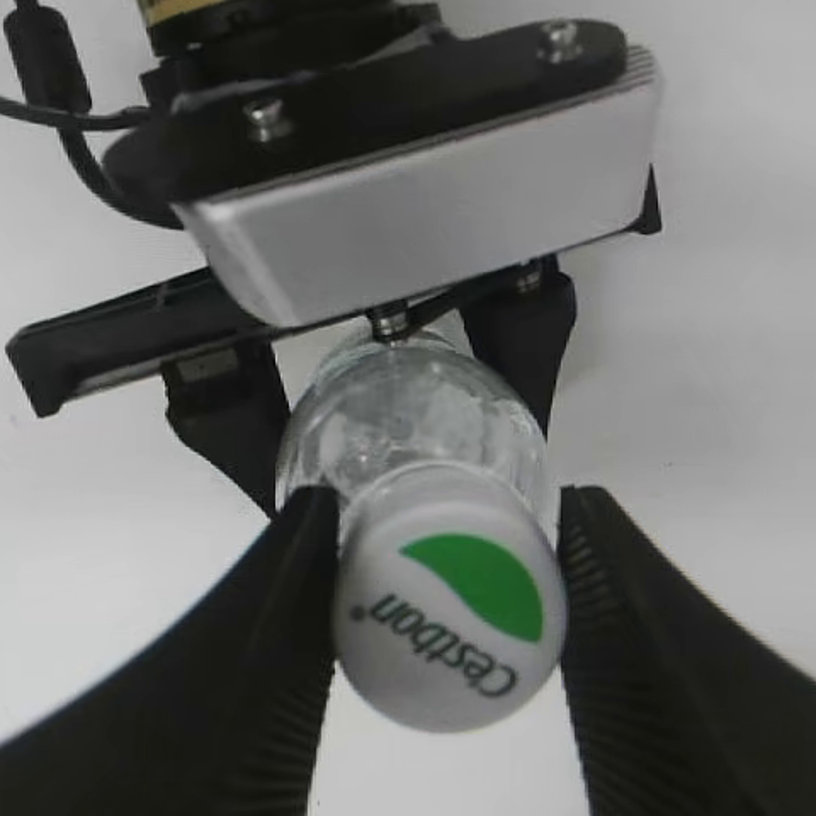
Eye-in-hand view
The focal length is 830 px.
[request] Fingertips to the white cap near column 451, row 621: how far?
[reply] ~1.5 centimetres
